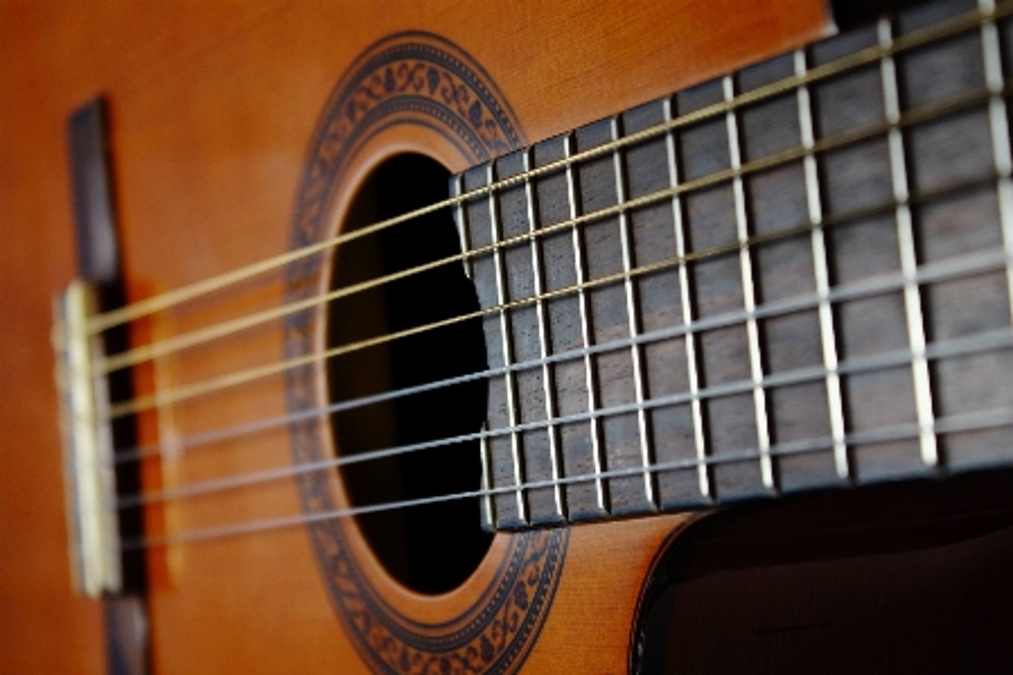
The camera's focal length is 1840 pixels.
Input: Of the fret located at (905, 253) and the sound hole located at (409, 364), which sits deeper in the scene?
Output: The sound hole
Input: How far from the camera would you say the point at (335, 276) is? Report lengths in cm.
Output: 34cm
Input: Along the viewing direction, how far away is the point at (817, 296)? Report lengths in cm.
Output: 26cm
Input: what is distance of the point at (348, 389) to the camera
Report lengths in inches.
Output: 14in
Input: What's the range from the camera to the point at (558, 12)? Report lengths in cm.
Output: 30cm
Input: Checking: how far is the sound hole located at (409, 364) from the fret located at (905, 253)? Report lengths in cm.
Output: 13cm
